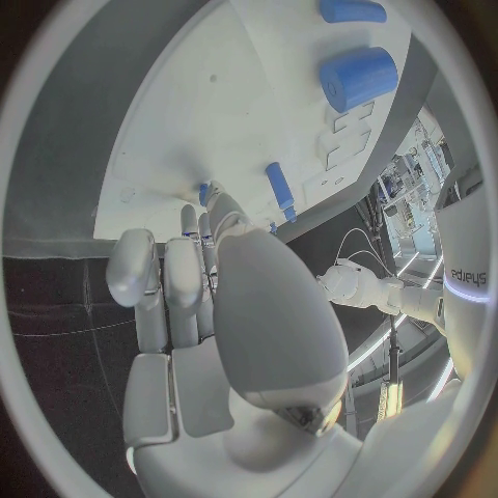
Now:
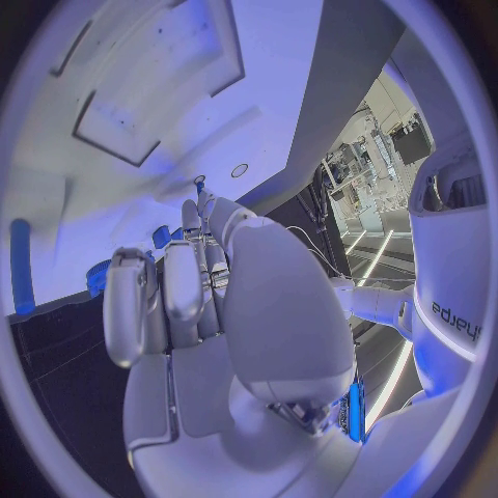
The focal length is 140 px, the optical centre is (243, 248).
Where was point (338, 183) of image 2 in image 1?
[392, 197]
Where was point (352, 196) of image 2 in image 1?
[405, 212]
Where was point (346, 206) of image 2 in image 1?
[399, 223]
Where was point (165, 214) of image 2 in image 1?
[299, 197]
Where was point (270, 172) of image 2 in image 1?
[347, 183]
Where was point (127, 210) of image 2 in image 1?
[291, 187]
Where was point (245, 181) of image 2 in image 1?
[335, 187]
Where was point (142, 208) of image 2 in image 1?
[296, 189]
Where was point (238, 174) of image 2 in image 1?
[336, 182]
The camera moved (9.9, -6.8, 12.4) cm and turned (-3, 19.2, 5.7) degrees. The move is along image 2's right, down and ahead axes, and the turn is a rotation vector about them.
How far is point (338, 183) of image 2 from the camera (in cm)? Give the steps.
Same point in image 1: (392, 197)
Lens distortion: too large to triangulate
Depth: about 254.9 cm
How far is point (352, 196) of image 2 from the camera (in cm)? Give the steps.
Same point in image 1: (405, 212)
Lens distortion: too large to triangulate
Depth: about 251.8 cm
